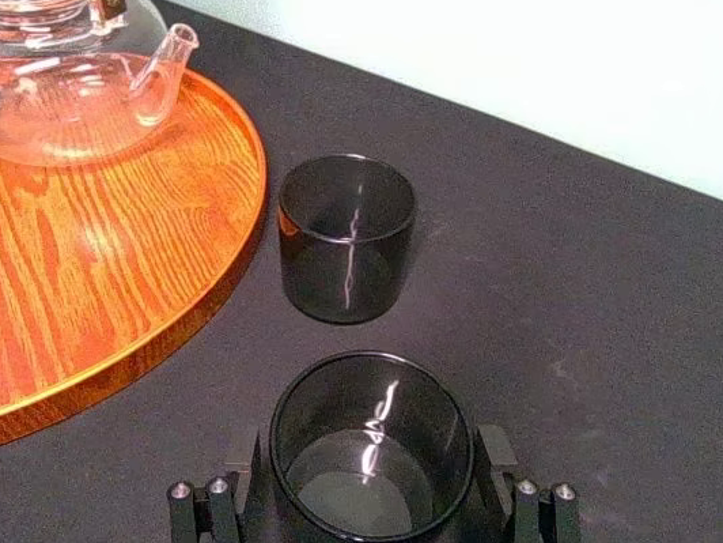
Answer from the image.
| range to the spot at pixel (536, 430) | 23.5 centimetres |
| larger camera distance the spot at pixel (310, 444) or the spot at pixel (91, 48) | the spot at pixel (91, 48) |
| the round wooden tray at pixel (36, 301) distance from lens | 25.9 centimetres |
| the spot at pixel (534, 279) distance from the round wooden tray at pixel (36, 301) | 26.1 centimetres |
